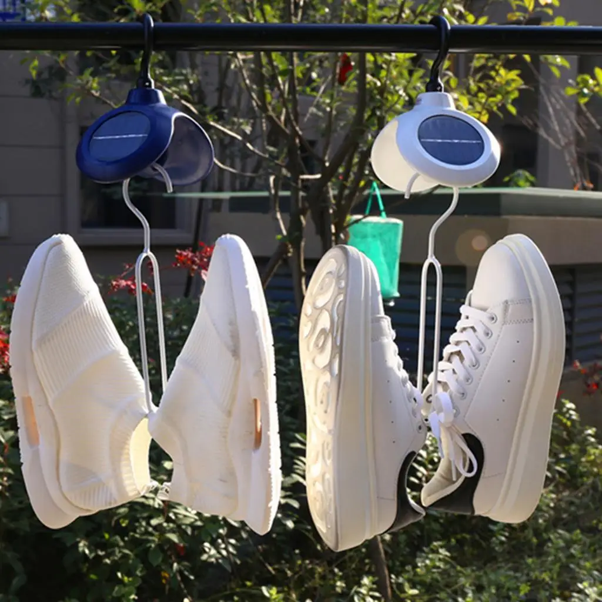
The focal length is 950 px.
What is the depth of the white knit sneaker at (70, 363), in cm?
115.3
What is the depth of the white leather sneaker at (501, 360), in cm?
118.4
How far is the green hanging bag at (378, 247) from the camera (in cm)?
298.8
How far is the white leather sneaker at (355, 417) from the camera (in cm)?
113.9
